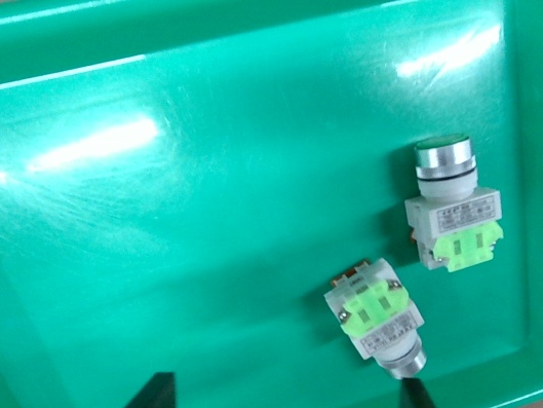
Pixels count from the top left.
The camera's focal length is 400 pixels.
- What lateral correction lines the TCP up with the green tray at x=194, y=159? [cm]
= 4.6 to the left
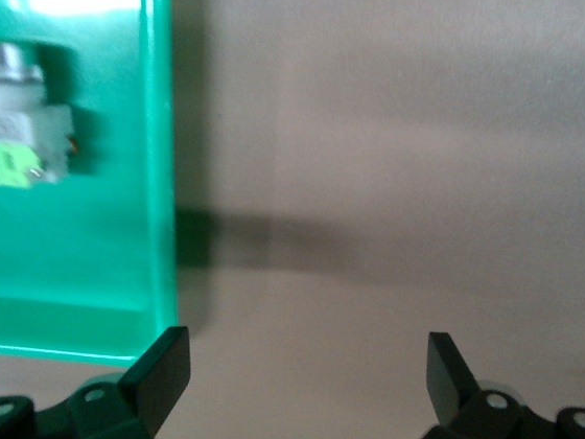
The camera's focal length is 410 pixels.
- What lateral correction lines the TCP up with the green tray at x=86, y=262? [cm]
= 13.1 to the left
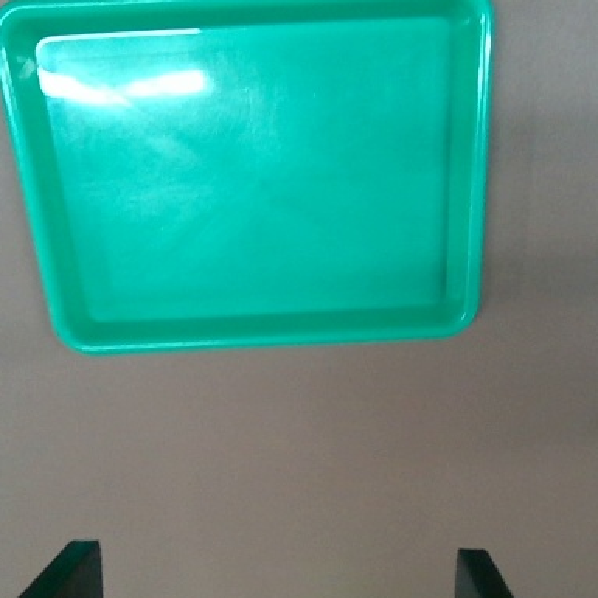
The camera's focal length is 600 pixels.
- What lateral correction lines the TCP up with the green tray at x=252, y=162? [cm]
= 3.9 to the left
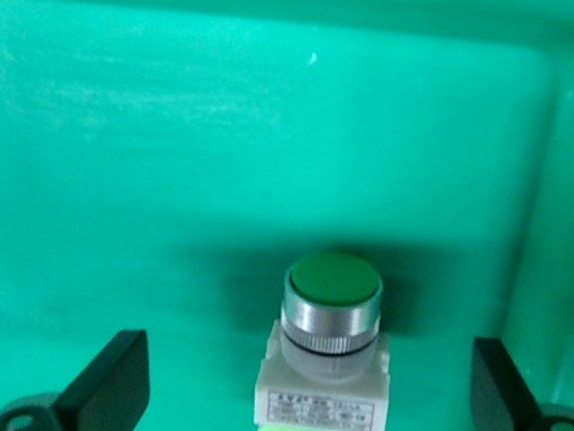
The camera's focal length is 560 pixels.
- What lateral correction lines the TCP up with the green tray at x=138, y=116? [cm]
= 4.8 to the left
